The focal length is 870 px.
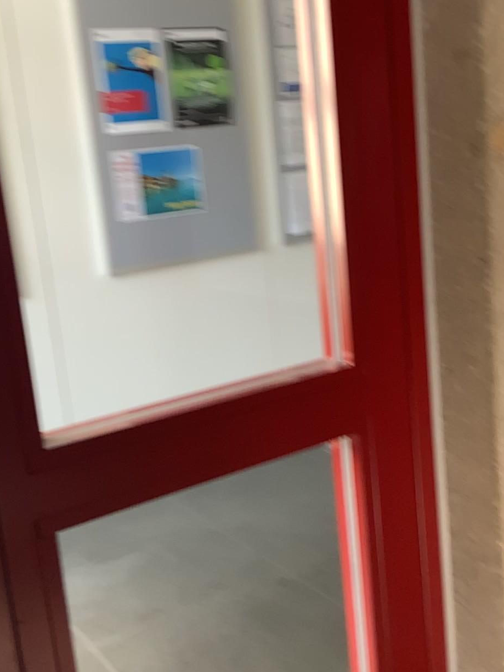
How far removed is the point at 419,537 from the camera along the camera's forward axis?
1215mm

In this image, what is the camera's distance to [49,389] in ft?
12.3

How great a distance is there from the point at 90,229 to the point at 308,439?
9.20ft

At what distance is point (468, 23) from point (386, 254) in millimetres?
288

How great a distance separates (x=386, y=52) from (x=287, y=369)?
0.40 meters

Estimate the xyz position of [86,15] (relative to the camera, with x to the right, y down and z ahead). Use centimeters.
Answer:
(-68, -133, 358)

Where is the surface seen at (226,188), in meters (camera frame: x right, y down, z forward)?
(-0.12, -0.69, 4.09)

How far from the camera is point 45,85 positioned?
3531 millimetres

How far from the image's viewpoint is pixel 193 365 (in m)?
4.12

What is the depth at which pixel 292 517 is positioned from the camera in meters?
3.31

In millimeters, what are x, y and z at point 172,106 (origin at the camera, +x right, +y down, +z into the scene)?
(-352, -1022, 3857)

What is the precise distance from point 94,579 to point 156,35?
7.51 feet

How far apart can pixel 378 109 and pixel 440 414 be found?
407 millimetres

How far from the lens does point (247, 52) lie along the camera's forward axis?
406cm

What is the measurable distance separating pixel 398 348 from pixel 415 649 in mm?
436

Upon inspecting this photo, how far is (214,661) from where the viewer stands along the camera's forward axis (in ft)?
7.85

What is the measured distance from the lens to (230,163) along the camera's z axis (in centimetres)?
409

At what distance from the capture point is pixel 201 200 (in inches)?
158
